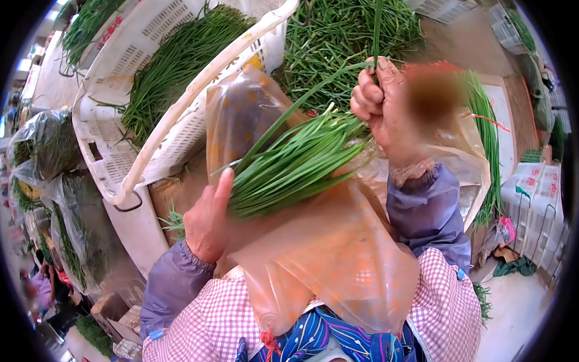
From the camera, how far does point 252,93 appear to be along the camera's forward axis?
0.231m

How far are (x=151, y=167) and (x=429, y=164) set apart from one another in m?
0.575

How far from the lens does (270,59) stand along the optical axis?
48.0cm

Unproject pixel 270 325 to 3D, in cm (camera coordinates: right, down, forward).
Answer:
(-1.7, 13.6, 14.1)

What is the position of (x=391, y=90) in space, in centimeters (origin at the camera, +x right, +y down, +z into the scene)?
(11.7, -10.4, 17.7)

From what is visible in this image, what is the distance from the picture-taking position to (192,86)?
0.286 metres

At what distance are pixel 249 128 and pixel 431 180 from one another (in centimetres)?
25.8

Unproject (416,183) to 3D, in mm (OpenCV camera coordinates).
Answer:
(169, 4, 213)

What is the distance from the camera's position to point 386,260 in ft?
0.512

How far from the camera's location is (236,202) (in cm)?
24.8

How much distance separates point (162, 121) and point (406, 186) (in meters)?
0.427

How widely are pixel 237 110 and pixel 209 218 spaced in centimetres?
14.9

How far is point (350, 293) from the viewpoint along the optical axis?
15.6 centimetres

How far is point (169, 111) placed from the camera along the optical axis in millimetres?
292

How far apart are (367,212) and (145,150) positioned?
0.405m

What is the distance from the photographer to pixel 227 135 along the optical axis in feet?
0.814

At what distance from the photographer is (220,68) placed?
11.45 inches
